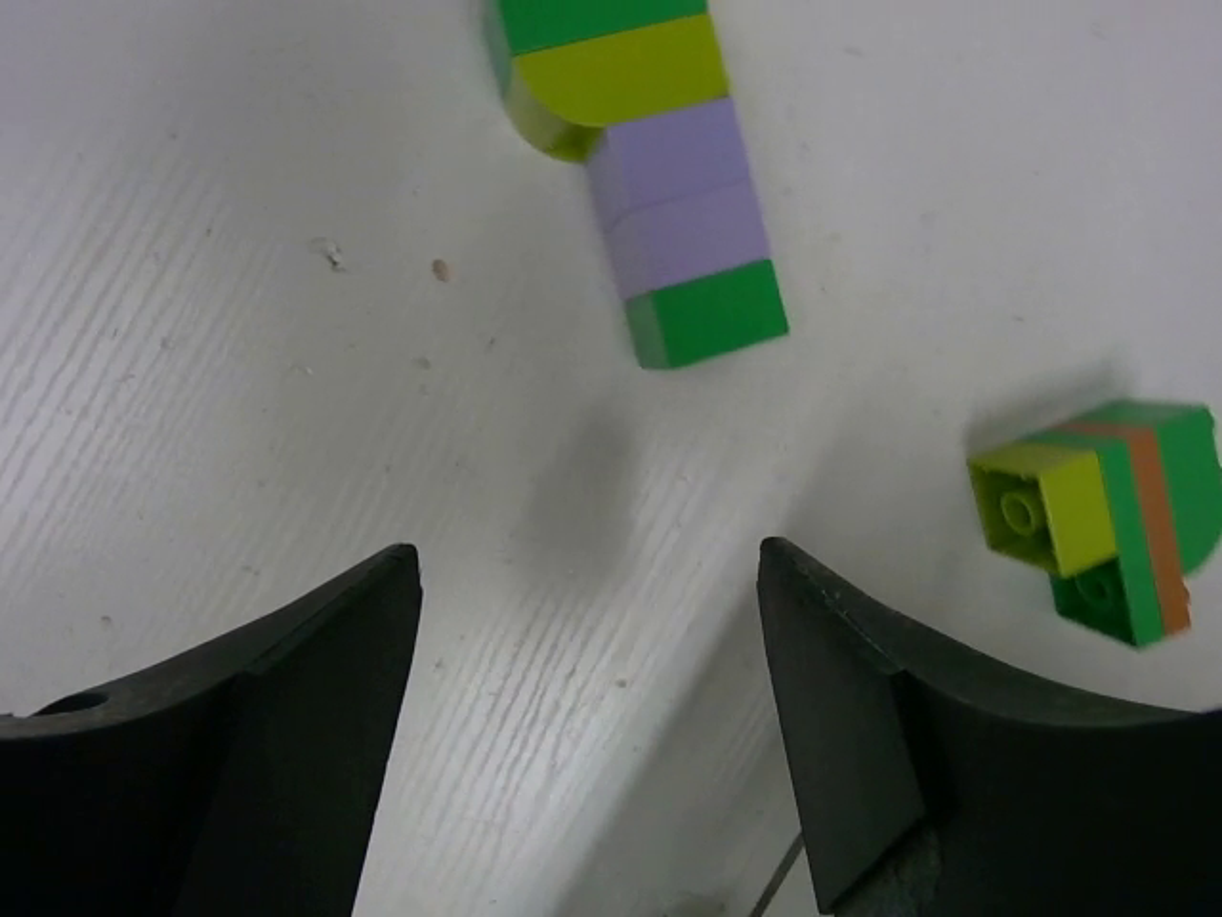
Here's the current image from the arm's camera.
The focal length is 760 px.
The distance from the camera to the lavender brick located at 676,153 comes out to 17.4 centimeters.
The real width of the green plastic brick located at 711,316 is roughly 1.8 centimeters.
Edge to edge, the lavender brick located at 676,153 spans 1.9 centimeters.
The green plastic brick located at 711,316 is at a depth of 18.0 centimeters.
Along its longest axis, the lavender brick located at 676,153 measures 3.9 centimeters.
